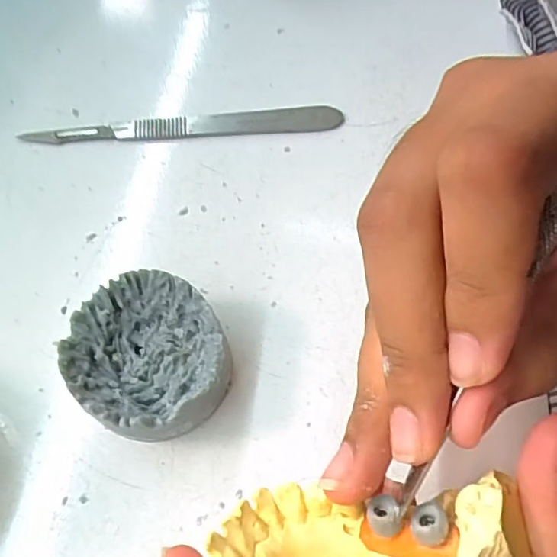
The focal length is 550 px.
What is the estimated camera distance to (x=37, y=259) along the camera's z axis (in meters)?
0.216

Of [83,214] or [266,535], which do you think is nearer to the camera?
[266,535]

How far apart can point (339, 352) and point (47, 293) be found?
0.370ft

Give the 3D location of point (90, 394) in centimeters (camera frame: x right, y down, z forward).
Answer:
(-5.9, 3.7, 17.4)

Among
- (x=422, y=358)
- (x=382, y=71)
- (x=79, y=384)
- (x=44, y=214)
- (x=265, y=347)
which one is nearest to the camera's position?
(x=422, y=358)

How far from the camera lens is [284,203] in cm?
22.9

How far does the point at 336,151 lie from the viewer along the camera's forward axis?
0.241 metres

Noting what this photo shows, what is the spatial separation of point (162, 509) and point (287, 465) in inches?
1.68

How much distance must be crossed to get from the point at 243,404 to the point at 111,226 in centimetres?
9.0

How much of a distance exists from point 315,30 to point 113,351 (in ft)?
0.610

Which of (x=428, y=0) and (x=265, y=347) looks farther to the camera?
(x=428, y=0)

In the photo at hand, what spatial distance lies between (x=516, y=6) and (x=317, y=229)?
0.529 ft

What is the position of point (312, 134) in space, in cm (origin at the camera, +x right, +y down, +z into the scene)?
(1.5, -6.4, 24.4)

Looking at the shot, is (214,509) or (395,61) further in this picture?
(395,61)

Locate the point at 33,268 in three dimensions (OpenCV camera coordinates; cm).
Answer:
(-9.5, -0.4, 21.4)

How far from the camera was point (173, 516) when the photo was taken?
0.581 ft

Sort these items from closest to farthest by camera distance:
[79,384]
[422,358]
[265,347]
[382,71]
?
[422,358] → [79,384] → [265,347] → [382,71]

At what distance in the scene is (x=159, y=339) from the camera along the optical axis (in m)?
0.192

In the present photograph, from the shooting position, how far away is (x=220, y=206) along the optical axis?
0.228 metres

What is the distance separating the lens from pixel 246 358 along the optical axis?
20.1 cm

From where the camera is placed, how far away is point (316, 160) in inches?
9.39

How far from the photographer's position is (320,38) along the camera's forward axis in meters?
0.270

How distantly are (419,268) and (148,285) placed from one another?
4.27 inches
